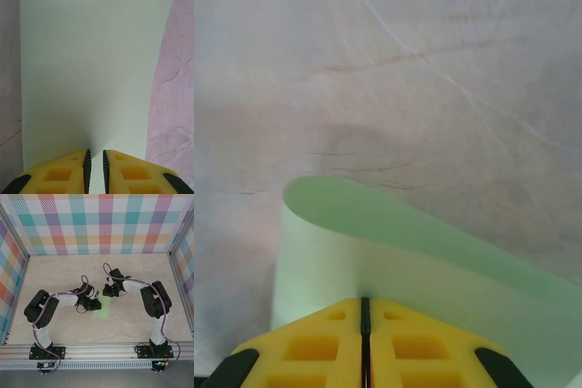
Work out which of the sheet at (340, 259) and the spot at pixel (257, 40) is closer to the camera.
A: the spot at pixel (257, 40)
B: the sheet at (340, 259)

B: the sheet at (340, 259)

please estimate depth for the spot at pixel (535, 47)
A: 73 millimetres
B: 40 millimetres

A: 73 millimetres

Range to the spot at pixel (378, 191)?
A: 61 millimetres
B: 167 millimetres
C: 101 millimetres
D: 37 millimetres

C: 101 millimetres

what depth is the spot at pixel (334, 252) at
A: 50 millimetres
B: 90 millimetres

B: 90 millimetres

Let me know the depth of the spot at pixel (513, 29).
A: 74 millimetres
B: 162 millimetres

A: 74 millimetres

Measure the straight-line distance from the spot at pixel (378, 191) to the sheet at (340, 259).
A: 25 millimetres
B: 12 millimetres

A: 25 millimetres

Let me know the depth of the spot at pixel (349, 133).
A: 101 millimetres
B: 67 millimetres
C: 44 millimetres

A: 101 millimetres

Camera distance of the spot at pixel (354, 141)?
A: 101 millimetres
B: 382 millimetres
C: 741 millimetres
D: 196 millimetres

A: 101 millimetres

